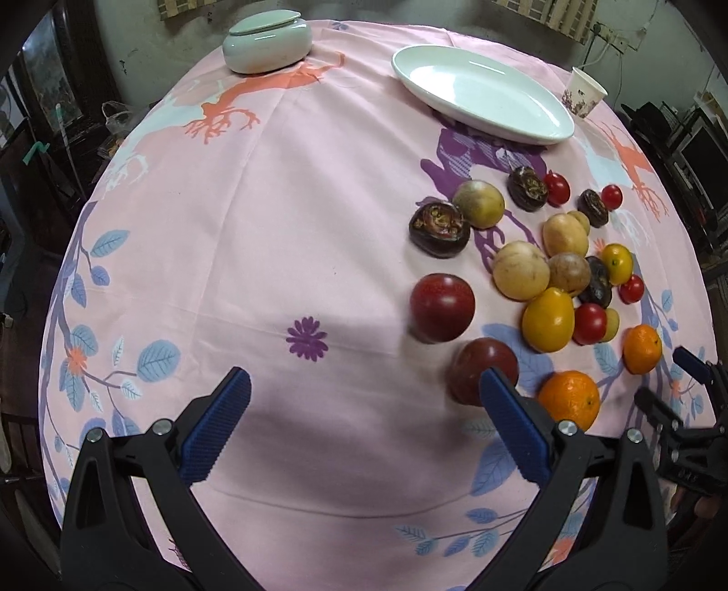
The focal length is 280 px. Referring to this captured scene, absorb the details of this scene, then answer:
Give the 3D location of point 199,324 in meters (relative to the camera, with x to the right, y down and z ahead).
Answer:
(-0.110, 0.024, 0.164)

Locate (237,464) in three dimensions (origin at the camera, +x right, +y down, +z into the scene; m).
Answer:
(-0.077, 0.107, 0.133)

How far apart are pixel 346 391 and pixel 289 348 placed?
0.043m

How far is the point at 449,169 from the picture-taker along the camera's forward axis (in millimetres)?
226

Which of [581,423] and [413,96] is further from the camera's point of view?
[413,96]

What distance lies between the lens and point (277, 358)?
0.526 ft

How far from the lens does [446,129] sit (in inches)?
9.55

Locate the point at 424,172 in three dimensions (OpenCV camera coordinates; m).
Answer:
(0.052, -0.100, 0.222)

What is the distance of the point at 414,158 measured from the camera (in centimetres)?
22.7

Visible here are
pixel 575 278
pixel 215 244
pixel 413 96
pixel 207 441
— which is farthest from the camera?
pixel 413 96

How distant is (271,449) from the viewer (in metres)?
0.139

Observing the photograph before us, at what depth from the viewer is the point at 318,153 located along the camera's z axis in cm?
22.4

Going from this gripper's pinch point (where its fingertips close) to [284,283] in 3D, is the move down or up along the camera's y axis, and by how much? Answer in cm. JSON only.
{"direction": "up", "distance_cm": 3.8}

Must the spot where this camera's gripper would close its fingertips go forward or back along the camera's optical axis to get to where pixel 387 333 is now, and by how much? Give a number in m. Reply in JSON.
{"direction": "forward", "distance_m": 0.040}

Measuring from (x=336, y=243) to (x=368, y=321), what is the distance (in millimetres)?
59

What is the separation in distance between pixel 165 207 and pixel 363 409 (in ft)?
0.756

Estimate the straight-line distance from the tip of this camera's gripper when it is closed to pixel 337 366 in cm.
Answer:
3.6

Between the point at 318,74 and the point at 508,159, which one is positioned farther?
the point at 318,74

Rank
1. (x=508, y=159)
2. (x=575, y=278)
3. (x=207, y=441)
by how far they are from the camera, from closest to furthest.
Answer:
(x=207, y=441), (x=575, y=278), (x=508, y=159)

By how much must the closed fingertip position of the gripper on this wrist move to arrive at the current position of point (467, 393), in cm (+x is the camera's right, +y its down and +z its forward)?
(5.6, 2.2, 0.7)

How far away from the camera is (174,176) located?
0.209 metres

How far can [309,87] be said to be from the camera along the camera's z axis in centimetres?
27.0

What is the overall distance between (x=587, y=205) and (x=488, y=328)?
0.186 m

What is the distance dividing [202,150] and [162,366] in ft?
0.688

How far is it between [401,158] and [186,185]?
0.197 metres

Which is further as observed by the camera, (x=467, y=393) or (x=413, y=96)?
(x=413, y=96)

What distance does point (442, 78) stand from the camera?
29.4cm
